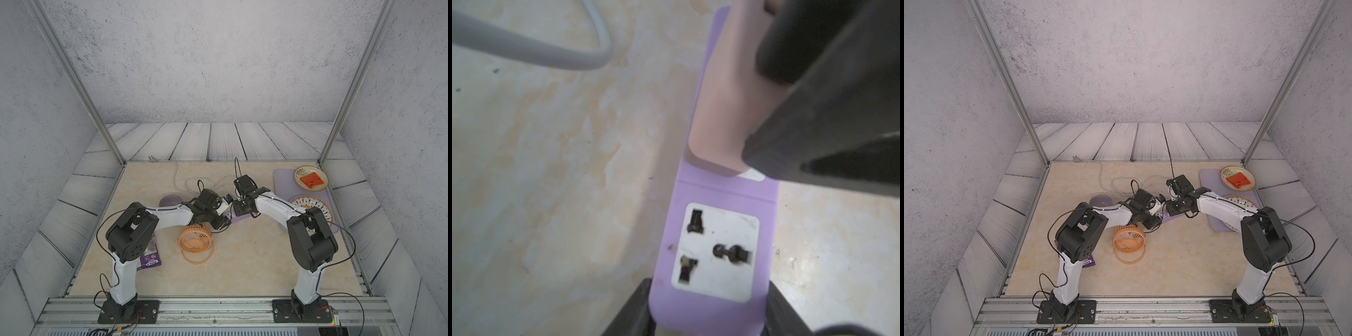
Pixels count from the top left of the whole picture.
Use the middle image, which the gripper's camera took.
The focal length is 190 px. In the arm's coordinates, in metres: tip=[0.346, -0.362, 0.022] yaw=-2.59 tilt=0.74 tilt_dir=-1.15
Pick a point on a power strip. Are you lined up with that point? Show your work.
Power strip: pixel (716, 192)
Where the gripper would land, going straight down: (697, 278)
Offset right in the picture ≈ 0.005 m
Offset up in the picture ≈ 0.036 m
Picture right, in the arm's axes = (cos(yaw), sin(yaw)) = (cos(-2.59), sin(-2.59)) = (-0.852, -0.524)
Picture up, in the arm's axes = (-sin(yaw), cos(yaw)) = (0.524, -0.852)
Move = offset right * picture right + offset up * picture up = 0.005 * (-0.852, -0.524) + 0.036 * (0.524, -0.852) = (0.015, -0.033) m
Target = tip + move = (0.346, -0.362) + (0.015, -0.033) = (0.361, -0.395) m
Length of the move = sqrt(0.015^2 + (-0.033)^2) = 0.036 m
Lined up (within 0.02 m)? 0.036 >= 0.02, so no
